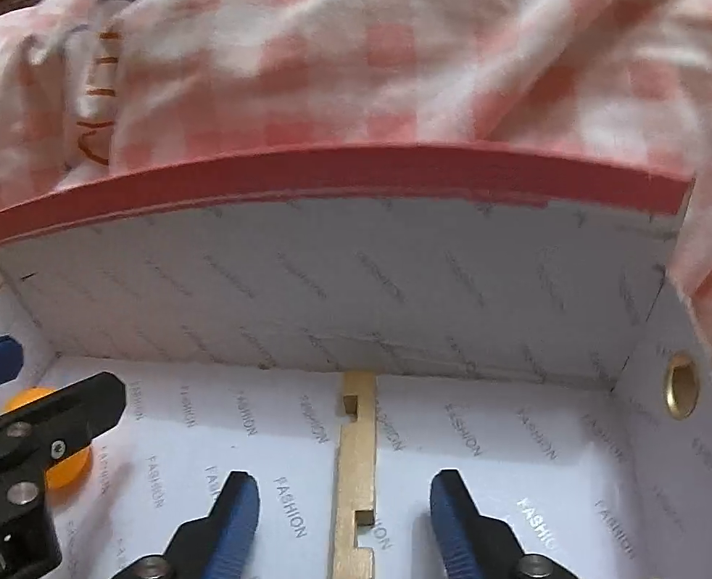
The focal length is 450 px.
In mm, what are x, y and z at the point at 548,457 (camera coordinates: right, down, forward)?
(66, 54, 132)

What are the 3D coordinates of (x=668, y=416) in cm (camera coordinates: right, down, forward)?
(9.4, 3.3, 10.5)

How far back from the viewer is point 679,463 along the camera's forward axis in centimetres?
9.3

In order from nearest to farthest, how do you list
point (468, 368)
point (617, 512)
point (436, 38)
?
point (617, 512) → point (436, 38) → point (468, 368)

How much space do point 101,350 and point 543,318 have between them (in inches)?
7.83

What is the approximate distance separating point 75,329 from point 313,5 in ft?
0.59

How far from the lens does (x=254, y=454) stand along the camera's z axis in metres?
0.15

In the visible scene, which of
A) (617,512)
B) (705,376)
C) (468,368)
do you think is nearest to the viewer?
(705,376)

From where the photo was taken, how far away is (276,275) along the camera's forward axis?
15.1 centimetres

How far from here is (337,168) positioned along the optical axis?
0.12m

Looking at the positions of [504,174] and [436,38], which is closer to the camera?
[504,174]

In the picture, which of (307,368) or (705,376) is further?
(307,368)

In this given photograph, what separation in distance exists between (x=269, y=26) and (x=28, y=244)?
134 millimetres

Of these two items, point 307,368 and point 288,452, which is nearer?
point 288,452

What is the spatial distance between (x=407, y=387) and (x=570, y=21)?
0.14 meters

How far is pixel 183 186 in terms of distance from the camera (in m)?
0.13

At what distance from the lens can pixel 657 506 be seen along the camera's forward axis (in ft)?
0.32

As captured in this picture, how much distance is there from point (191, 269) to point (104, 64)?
134 millimetres

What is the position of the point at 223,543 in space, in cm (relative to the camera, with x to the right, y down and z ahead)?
(-2.9, 5.4, 8.2)

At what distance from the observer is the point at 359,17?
13.7 cm

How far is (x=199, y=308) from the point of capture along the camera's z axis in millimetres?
168

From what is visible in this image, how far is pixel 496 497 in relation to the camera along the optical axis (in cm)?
12.4

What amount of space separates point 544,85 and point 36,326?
24.9cm
